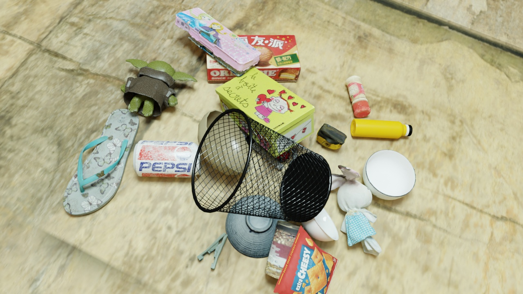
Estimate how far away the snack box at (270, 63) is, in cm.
96.8
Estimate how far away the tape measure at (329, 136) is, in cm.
88.1
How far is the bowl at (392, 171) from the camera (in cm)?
84.9
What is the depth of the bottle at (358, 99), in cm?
95.7
